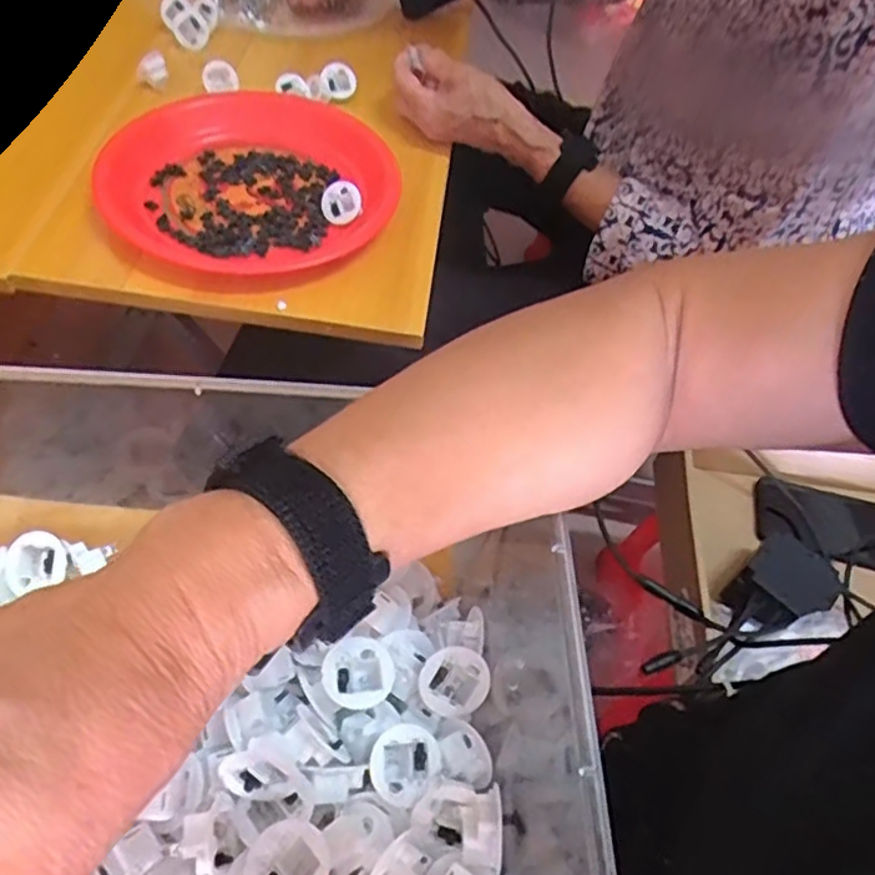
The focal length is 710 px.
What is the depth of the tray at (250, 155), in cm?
58.7
